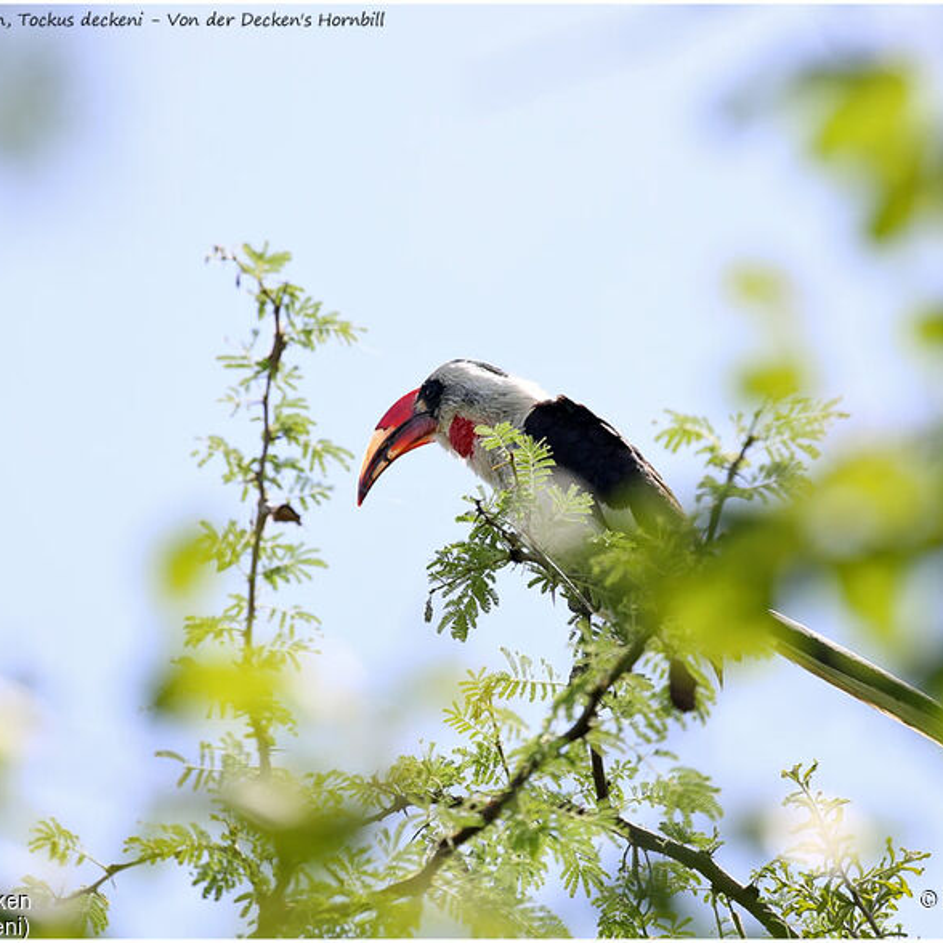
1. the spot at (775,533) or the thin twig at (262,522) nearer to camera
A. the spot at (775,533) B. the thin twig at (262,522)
A
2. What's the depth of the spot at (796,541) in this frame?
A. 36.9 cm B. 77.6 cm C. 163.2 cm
B
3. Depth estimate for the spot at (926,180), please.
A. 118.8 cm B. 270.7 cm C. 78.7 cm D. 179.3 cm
C
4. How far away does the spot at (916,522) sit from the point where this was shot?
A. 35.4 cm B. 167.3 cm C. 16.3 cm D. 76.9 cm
D
